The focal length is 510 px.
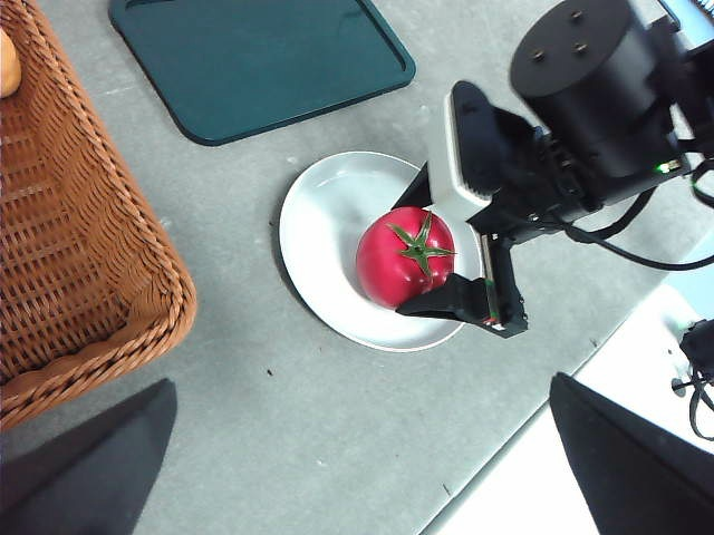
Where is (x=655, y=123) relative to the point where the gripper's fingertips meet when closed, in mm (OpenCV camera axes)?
(140, -100, 124)

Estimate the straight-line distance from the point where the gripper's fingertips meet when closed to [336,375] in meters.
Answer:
0.27

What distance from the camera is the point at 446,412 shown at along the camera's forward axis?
411 millimetres

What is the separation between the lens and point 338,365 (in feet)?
1.29

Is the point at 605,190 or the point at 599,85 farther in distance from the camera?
the point at 605,190

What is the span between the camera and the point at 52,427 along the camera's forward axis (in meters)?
0.31

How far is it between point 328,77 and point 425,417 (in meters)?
0.34

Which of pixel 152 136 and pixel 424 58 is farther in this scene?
pixel 424 58

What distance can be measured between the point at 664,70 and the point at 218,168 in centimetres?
31.9

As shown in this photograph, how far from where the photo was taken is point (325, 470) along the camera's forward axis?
35.7 cm

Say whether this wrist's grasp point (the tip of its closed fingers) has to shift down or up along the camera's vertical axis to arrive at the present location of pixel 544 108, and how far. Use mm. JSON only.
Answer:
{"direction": "up", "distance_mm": 107}

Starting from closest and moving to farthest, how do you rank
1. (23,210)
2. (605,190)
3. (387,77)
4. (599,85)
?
(599,85), (605,190), (23,210), (387,77)

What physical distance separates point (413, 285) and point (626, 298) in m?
0.30

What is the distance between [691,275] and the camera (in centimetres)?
60.4

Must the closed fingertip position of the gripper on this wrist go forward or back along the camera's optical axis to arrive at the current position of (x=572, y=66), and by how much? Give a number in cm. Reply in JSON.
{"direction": "forward", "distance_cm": 10.9}

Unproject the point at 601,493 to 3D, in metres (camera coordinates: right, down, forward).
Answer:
(0.046, 0.044, 0.100)

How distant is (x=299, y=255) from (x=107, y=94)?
0.658 feet

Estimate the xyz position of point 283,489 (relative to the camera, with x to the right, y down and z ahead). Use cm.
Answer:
(-5.5, 14.9, 34.2)

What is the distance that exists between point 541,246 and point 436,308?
23.0 centimetres

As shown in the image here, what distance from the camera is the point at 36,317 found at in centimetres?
32.0

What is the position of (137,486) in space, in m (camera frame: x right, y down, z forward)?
(-0.047, 0.045, 0.105)

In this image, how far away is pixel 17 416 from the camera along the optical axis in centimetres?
25.3

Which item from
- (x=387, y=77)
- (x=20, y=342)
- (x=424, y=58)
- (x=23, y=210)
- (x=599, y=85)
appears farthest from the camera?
(x=424, y=58)

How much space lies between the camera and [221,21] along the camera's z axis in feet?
1.58

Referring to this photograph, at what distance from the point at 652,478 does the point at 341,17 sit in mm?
560

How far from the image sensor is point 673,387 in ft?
1.70

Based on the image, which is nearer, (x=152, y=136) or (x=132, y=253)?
(x=132, y=253)
